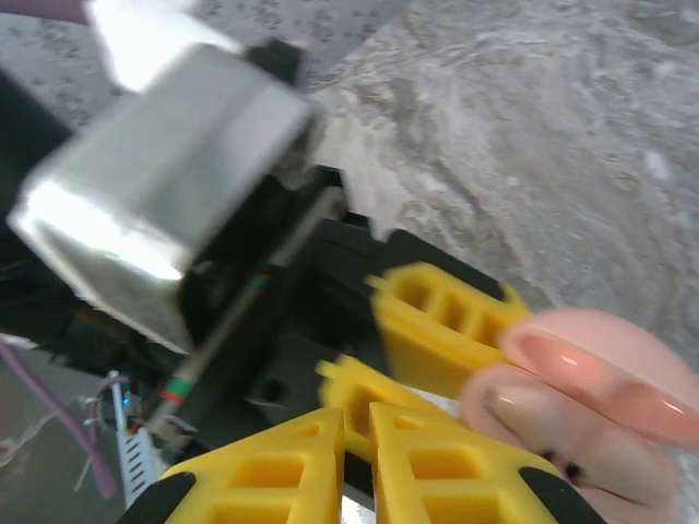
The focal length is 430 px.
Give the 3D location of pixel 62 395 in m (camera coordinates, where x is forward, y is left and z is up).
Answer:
(0.549, 0.376, -0.175)

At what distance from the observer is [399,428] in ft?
0.257

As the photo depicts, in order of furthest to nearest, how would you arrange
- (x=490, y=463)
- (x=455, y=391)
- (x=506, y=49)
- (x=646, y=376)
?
(x=506, y=49), (x=455, y=391), (x=646, y=376), (x=490, y=463)

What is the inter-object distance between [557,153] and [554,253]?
10.6cm

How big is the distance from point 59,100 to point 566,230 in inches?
23.98

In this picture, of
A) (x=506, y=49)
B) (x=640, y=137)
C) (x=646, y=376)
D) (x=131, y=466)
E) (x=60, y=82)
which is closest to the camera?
(x=646, y=376)

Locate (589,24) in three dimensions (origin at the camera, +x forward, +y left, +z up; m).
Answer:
(0.452, -0.254, 0.254)

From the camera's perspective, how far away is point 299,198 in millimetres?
142

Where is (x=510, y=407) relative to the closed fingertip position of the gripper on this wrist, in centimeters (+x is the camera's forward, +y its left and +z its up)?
(0.7, -3.7, 0.1)

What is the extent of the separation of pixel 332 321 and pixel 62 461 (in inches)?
20.68

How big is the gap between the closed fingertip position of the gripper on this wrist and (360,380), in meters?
0.013

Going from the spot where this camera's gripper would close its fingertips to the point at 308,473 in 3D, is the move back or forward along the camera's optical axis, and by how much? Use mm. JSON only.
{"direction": "back", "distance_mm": 30}

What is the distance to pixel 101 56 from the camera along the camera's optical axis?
1.731ft

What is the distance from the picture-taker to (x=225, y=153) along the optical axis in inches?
2.94

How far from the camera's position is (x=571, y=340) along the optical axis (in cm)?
9.7

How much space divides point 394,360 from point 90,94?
1.956 ft

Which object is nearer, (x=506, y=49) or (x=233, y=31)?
(x=506, y=49)

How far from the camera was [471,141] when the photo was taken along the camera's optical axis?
0.447 m

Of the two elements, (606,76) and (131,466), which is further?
(131,466)

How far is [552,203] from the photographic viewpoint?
0.375 m

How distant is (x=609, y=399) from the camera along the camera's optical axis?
9.9 centimetres

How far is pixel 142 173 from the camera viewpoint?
6.9cm

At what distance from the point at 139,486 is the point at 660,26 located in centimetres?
69.9

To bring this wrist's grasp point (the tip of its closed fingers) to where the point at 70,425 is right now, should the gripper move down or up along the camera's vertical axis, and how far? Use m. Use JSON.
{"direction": "down", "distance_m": 0.158}

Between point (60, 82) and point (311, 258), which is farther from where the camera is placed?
point (60, 82)

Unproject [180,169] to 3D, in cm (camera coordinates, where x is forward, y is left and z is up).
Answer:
(7.1, 2.9, 1.5)

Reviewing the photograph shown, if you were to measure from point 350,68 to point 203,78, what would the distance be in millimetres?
581
